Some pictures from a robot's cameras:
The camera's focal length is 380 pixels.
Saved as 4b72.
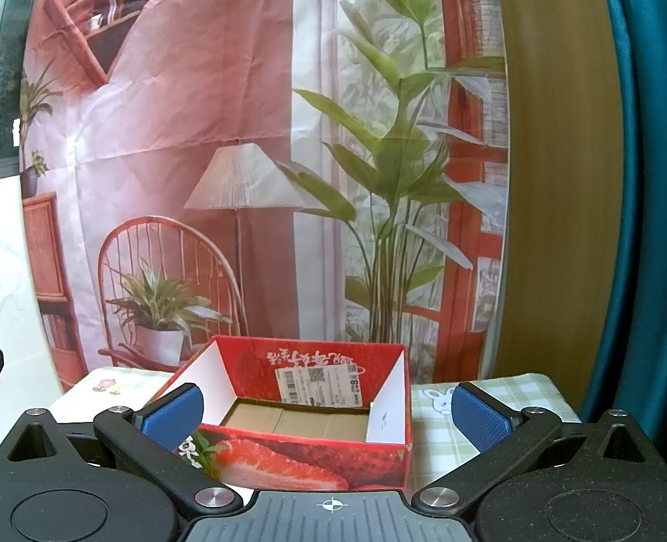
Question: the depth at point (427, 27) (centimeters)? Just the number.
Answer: 56.7

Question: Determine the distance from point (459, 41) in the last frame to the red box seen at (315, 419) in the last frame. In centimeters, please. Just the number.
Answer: 69.0

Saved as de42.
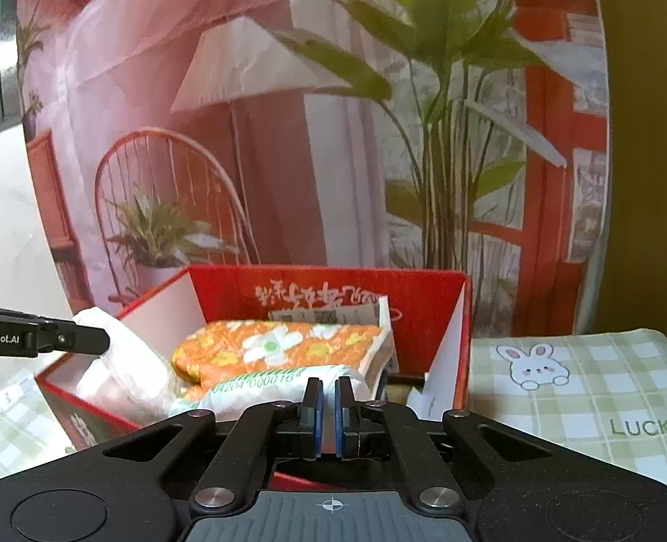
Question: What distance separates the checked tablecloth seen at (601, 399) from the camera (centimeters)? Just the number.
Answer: 30.0

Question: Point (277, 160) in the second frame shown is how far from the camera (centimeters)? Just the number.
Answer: 51.3

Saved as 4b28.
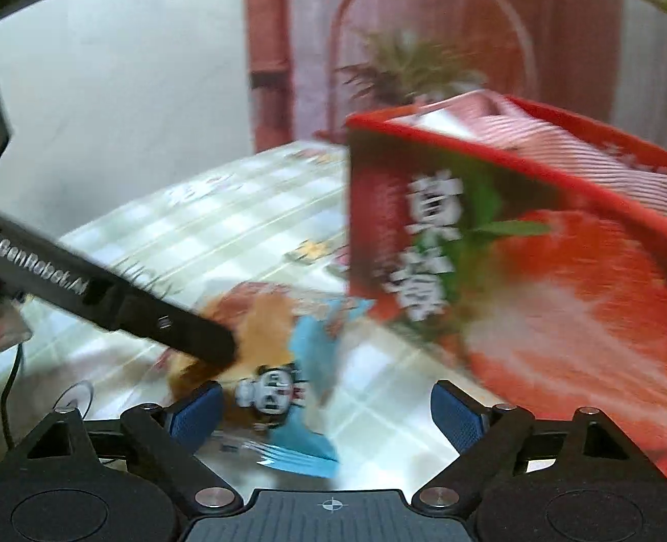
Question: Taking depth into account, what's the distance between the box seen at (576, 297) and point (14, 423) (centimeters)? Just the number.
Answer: 32.9

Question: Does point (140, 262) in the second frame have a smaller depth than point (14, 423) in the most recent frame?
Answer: No

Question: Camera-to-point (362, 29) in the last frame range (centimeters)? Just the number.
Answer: 58.0

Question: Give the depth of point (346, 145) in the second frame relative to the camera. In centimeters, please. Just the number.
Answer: 48.6

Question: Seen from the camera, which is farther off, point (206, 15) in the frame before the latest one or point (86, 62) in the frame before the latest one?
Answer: point (86, 62) in the frame before the latest one

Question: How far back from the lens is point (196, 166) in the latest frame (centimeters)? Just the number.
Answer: 107.2

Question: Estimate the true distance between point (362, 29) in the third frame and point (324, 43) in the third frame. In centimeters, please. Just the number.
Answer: 11.1

